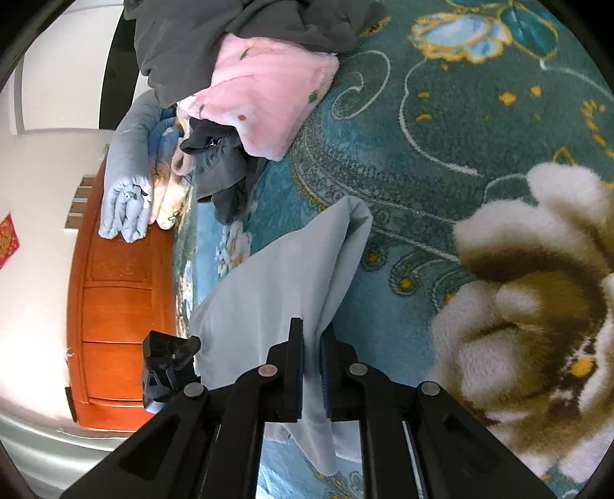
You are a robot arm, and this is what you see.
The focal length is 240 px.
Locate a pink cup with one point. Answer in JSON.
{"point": null}
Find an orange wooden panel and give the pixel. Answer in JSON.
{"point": [115, 299]}
